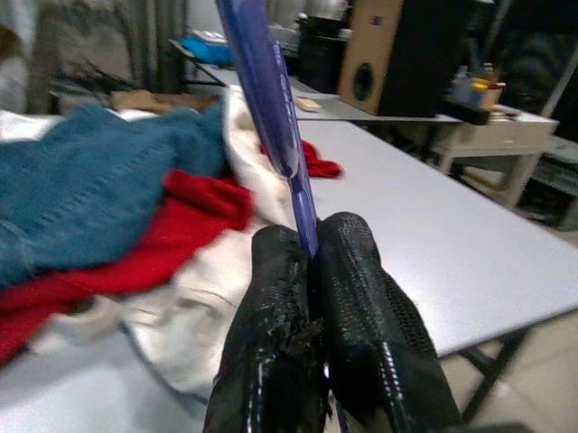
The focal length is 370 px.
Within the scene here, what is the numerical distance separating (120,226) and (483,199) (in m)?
0.606

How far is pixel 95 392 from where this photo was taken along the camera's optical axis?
0.752 ft

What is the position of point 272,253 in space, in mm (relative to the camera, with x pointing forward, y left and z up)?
(78, 4, -9)

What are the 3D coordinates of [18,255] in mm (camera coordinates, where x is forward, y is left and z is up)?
(232, 174, -28)

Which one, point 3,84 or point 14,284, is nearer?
point 14,284

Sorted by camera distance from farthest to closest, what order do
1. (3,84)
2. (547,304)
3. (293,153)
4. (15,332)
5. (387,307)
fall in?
(3,84)
(547,304)
(15,332)
(293,153)
(387,307)

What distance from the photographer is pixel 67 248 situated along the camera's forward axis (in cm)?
25.0

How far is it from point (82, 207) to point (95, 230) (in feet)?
0.112

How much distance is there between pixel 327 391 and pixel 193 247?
24.7 cm

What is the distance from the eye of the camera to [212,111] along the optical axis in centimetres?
42.5

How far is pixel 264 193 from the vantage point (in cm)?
35.6

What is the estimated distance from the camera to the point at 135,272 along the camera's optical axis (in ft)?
0.880

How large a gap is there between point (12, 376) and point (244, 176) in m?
0.237

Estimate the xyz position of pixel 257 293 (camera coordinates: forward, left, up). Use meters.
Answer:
(0.066, 0.006, -0.015)

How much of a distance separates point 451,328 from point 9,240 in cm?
36.7

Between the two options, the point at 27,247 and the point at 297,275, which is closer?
the point at 297,275

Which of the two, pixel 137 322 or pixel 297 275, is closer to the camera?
pixel 297 275

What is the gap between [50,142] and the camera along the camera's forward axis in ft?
1.221

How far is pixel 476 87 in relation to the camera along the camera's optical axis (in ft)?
3.939

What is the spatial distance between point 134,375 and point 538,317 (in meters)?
0.394

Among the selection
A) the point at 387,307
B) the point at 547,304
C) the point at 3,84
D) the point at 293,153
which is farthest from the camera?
the point at 3,84

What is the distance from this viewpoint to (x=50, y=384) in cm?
22.9

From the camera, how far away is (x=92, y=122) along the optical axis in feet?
1.485
